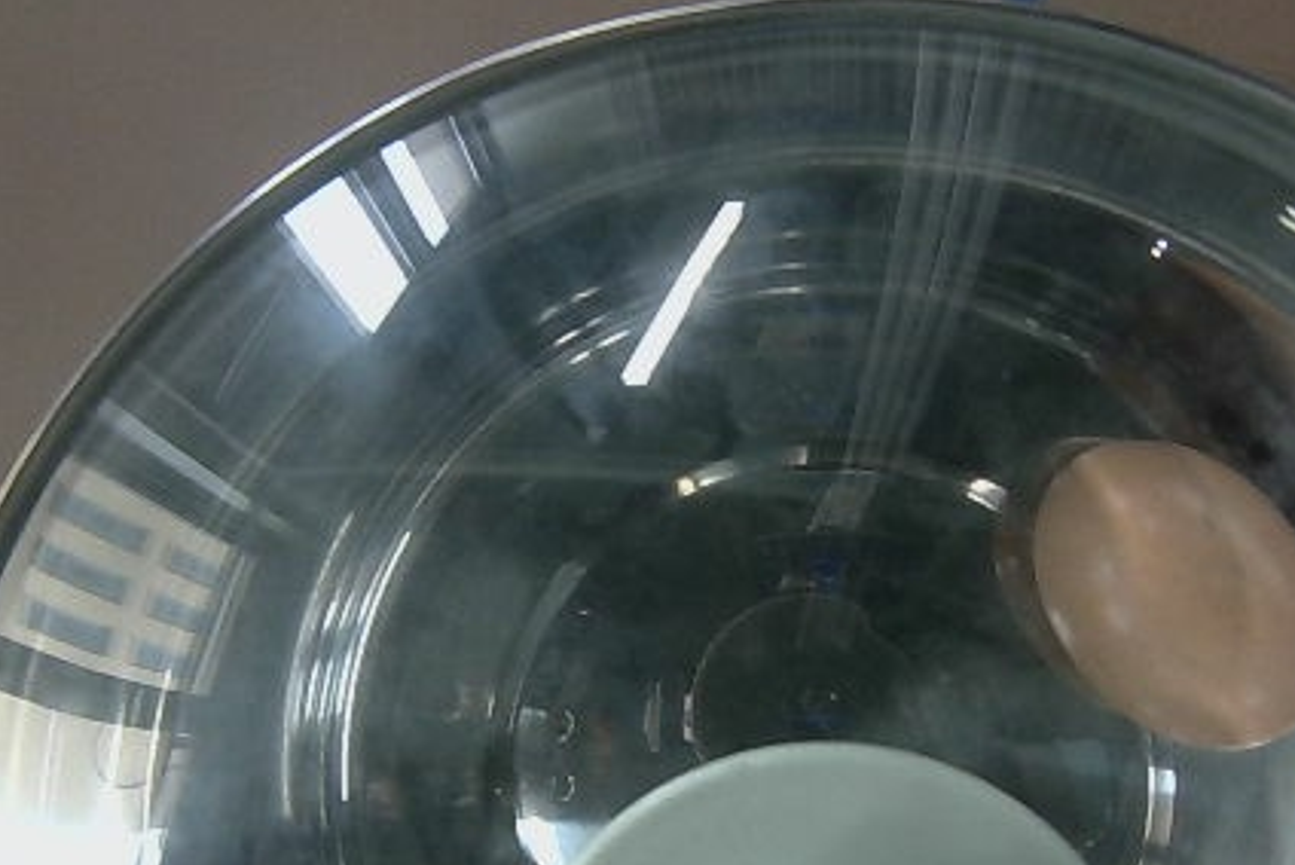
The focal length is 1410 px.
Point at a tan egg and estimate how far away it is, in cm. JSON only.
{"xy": [1180, 597], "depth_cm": 22.4}
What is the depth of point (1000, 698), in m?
0.261
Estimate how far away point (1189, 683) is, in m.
0.226
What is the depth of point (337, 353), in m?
0.191
